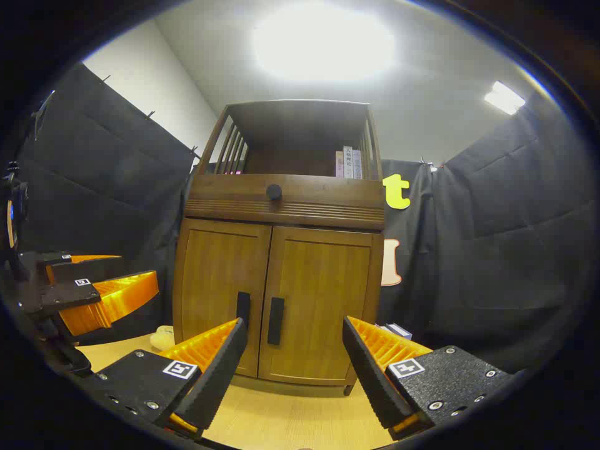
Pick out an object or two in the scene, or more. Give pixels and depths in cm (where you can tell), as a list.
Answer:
- shoe cabinet (278, 300): 42.5 cm
- pale wooden floor (274, 425)

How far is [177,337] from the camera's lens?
0.41 m

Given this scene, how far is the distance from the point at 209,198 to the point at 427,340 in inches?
44.36

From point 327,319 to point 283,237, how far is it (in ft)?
0.80

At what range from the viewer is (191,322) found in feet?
1.40

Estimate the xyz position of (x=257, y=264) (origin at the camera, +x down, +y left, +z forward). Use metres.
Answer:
(0.107, 0.100, 0.458)

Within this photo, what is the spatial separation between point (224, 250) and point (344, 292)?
0.32 metres

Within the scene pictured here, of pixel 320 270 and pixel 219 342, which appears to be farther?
pixel 320 270

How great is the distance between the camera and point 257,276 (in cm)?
45.0

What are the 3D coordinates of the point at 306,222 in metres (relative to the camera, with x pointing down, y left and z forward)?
(-0.008, -0.016, 0.471)

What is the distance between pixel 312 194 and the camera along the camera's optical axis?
0.49 metres

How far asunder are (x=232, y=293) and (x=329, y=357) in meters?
0.30

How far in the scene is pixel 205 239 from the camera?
1.606ft

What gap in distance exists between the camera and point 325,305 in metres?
0.42

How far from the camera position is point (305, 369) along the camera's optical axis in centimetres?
37.3

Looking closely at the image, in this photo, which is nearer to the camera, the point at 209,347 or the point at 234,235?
the point at 209,347

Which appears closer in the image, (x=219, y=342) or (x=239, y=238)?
(x=219, y=342)

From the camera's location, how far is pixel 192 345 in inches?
3.47
